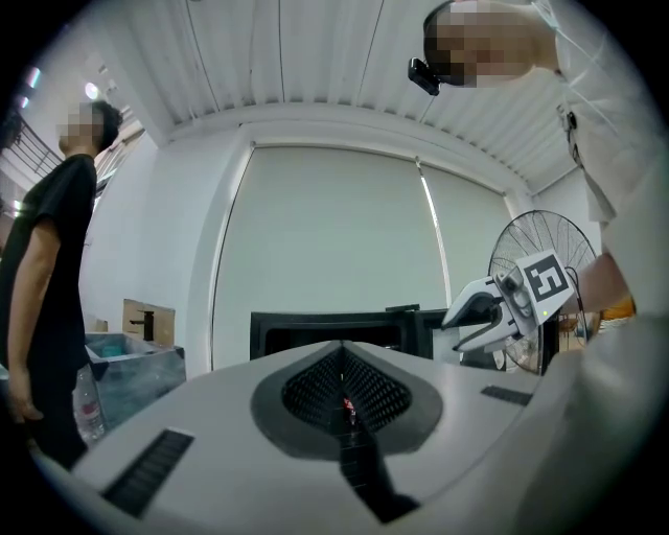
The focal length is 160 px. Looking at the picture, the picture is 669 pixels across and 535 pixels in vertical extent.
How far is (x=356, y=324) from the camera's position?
0.334 metres

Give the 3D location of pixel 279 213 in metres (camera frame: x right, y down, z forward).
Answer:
(-0.421, -0.391, 1.100)

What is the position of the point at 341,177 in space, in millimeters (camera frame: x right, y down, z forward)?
(42, -771, 1254)

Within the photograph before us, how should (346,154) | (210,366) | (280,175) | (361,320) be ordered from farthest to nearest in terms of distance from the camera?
1. (346,154)
2. (280,175)
3. (210,366)
4. (361,320)

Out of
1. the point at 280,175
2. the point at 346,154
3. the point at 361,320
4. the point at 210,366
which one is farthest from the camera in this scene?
the point at 346,154

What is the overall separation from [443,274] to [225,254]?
1.674 meters

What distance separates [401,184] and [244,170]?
145.0 cm

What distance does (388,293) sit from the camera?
104.9 centimetres

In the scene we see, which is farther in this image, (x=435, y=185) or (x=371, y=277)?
(x=435, y=185)

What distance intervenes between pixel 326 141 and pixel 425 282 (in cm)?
158.3

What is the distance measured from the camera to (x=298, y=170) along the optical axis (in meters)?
1.224

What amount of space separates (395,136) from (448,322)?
1.873 meters

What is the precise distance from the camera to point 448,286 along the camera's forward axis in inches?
44.37

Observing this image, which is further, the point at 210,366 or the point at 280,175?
the point at 280,175

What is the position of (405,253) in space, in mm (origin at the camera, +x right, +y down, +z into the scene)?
(522, -99, 1142)

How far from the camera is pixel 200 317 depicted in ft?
2.510

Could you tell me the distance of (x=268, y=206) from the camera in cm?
110.6

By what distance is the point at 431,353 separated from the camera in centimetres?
29.4

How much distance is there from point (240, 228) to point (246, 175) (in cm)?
54.6

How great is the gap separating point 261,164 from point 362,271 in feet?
4.222

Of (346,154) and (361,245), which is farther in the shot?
(346,154)

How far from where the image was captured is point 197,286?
0.756 metres

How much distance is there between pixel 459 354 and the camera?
291 mm
